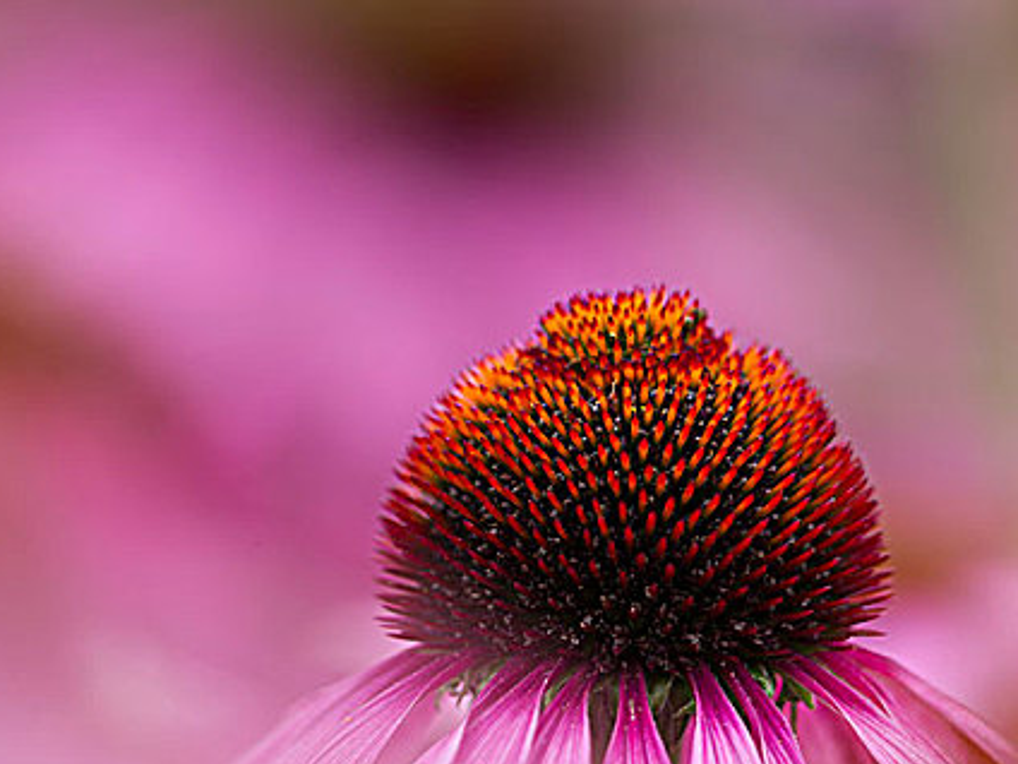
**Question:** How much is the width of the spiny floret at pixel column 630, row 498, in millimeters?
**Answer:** Approx. 34 mm

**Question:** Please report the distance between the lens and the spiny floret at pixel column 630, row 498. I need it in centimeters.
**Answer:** Approx. 13.0 cm

